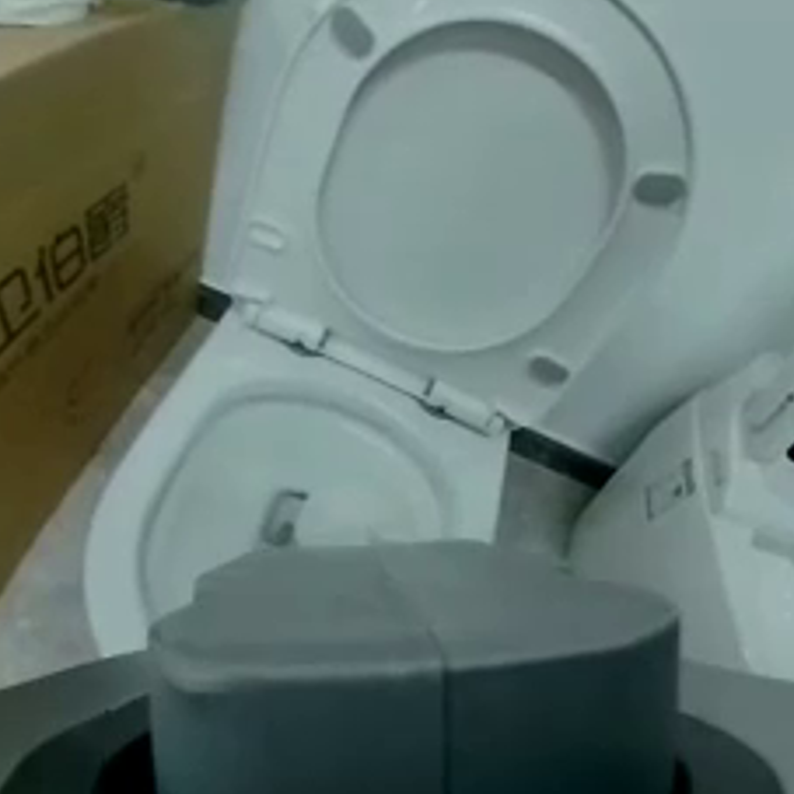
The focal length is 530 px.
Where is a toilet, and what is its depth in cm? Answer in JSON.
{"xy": [473, 173], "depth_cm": 42.5}
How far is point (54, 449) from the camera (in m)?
0.646
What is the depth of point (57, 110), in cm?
39.9
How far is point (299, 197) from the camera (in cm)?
45.5
